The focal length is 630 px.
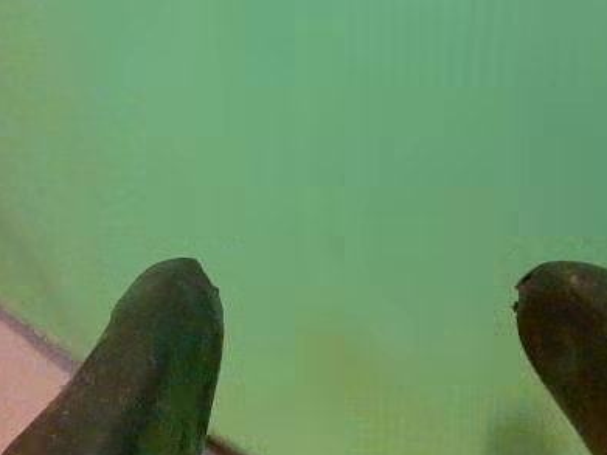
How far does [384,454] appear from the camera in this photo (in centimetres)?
16.3

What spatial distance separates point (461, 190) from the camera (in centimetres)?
12.2

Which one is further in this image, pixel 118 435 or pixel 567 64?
pixel 567 64

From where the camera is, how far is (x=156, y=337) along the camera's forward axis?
0.247ft

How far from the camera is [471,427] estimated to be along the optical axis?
0.139m

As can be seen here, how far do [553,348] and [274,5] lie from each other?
9.4 cm

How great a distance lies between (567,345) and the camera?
8.8cm

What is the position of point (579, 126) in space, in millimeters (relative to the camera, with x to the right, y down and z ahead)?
(46, -17, 102)

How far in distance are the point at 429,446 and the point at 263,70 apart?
0.324 ft

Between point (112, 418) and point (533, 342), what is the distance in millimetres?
66

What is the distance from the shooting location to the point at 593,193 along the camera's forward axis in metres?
0.103

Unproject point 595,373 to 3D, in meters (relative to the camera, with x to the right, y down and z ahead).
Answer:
(0.040, 0.020, 0.082)

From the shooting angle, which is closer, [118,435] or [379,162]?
[118,435]

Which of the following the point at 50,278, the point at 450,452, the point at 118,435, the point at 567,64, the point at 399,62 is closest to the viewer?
the point at 118,435

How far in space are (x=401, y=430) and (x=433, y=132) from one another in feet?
0.253

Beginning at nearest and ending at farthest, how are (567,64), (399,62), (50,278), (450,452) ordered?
(567,64) → (399,62) → (450,452) → (50,278)

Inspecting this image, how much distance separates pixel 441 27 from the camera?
0.374 feet

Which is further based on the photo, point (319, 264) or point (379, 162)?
point (319, 264)

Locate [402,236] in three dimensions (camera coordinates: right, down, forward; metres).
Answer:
(0.022, 0.002, 0.135)

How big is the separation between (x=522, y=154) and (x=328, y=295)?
0.064 m

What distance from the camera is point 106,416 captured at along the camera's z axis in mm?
63

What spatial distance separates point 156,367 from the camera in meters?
0.070

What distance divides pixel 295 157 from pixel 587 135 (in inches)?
2.73
